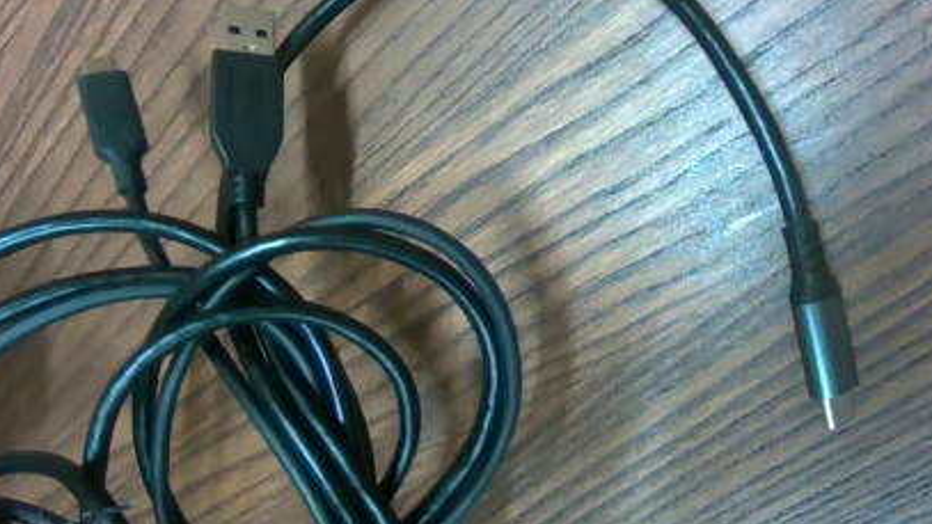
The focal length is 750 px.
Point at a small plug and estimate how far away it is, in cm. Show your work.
Pixel: (104, 83)
Edge pixels: (97, 58), (133, 193)
Size in pixels = sqrt((133 - 97)**2 + (193 - 58)**2) = 140 px
True size ~ 3.4 cm
Distance = focal length * true size / size in pixels = 750 * 3.4 / 140 = 18.2 cm
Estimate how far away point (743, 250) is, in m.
0.162
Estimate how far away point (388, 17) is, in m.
0.188
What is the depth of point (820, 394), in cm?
15.8
